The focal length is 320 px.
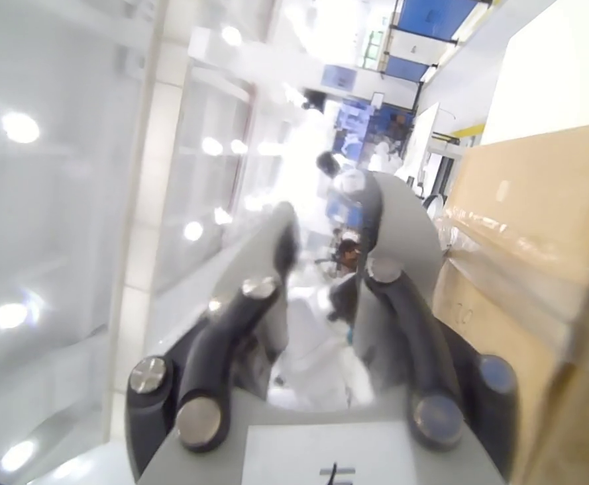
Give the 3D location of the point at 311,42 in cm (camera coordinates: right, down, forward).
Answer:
(29.4, -400.9, 597.7)

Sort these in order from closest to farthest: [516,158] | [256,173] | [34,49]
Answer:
[516,158], [34,49], [256,173]

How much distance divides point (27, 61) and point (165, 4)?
1985mm

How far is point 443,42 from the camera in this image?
14.573 feet

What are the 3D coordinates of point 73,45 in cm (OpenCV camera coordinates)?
(-250.8, -220.0, 348.1)

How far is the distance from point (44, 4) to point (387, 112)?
543.5 cm

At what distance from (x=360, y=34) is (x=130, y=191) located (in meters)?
5.044

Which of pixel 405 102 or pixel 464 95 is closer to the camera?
pixel 464 95

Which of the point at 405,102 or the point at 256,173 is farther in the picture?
the point at 256,173

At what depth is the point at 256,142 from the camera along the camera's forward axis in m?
6.905

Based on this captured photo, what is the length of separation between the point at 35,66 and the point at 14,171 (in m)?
1.108

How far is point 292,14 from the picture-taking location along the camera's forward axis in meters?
5.812

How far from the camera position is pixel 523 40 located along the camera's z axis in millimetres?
613

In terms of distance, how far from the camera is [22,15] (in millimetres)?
2897

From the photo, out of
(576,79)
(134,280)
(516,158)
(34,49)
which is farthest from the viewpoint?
(134,280)

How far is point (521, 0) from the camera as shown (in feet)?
7.913

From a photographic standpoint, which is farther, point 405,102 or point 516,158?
point 405,102

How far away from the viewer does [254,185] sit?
731.1 cm

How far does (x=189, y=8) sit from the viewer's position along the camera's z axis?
413.7cm

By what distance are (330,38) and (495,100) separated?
20.761 feet

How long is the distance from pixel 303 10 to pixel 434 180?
15.484 ft

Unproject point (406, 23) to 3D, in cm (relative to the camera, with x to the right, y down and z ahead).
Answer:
(162.9, -324.5, 422.8)

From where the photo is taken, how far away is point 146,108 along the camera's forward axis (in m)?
4.635
